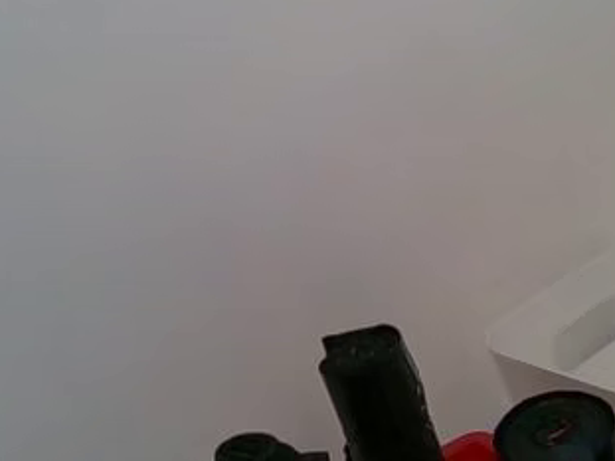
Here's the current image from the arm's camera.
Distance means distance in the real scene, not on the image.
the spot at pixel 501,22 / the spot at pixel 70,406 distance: 37 centimetres
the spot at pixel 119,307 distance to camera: 45 centimetres
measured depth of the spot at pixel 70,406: 44 centimetres
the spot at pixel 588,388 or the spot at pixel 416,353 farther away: the spot at pixel 416,353
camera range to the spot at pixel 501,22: 53 centimetres
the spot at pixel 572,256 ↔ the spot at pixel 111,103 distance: 35 centimetres
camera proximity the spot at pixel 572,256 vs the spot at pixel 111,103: the spot at pixel 111,103
